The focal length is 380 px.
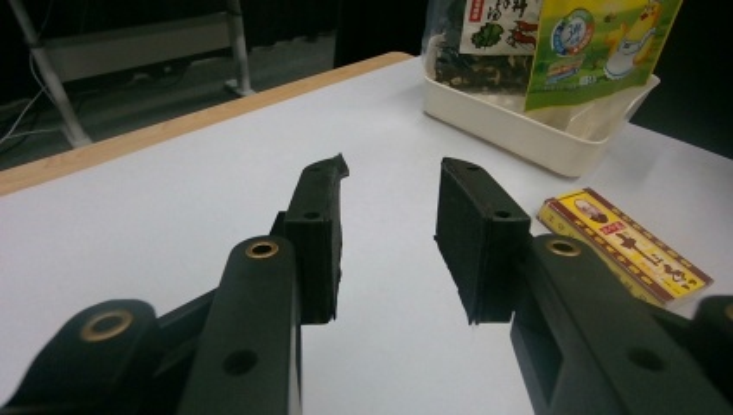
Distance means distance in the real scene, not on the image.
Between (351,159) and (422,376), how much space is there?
0.782 feet

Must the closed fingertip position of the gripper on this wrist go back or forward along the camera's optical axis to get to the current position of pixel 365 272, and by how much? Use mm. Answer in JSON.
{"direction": "forward", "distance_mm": 176}

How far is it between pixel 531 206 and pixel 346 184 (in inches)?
7.26

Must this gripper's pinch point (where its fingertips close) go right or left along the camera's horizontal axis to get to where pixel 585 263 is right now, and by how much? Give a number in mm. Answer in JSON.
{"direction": "right", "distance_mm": 31}

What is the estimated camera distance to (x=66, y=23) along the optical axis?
4.980 ft

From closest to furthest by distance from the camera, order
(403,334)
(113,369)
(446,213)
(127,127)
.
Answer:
(113,369) < (446,213) < (403,334) < (127,127)

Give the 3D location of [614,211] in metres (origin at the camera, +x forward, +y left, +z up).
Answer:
(0.336, -0.226, -0.005)

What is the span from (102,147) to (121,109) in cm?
159.5

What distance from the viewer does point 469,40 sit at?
0.432m

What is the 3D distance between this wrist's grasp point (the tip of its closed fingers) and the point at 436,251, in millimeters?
208

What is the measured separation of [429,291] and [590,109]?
0.308m

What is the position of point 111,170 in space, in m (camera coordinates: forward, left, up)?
(0.353, 0.241, 0.035)

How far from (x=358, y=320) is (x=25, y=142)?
1.830 m

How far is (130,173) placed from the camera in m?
0.353

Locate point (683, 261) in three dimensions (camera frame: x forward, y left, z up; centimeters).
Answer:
(29.4, -25.3, -4.4)

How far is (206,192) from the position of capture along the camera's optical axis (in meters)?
0.342

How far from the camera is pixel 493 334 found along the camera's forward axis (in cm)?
25.6

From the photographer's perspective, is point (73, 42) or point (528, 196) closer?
point (528, 196)

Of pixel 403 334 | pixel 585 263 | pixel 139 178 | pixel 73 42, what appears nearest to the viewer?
pixel 585 263

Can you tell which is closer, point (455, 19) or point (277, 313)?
point (277, 313)

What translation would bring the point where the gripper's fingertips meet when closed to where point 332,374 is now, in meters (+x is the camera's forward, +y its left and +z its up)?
(0.113, 0.030, -0.095)

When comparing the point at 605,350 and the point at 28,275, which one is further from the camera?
the point at 28,275

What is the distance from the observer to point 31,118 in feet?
5.152

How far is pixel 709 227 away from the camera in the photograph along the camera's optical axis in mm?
371

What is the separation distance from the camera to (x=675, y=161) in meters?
0.464

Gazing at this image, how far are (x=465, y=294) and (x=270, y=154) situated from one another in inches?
13.36

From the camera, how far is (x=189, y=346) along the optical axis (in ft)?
0.208
